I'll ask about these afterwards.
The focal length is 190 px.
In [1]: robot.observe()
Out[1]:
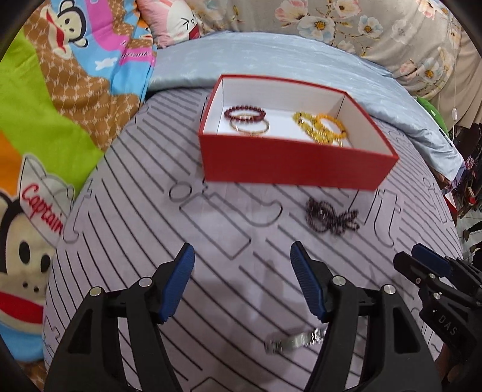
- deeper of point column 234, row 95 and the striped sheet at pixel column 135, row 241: point column 234, row 95
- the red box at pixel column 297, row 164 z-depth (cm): 18
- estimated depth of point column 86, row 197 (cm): 18
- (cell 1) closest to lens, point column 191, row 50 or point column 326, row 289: point column 326, row 289
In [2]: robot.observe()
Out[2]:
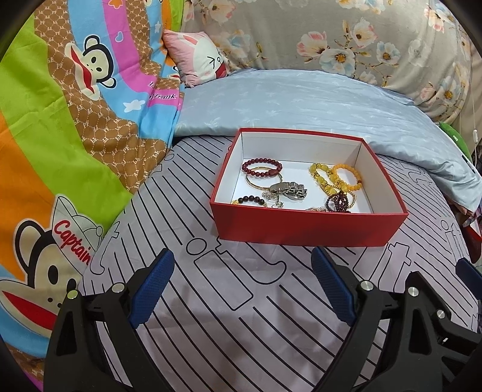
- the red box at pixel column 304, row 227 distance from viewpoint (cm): 18
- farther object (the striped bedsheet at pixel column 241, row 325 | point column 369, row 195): point column 369, row 195
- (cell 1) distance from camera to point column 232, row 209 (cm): 19
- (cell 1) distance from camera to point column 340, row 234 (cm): 18
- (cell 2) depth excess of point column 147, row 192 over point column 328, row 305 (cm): 14
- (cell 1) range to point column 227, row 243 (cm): 17
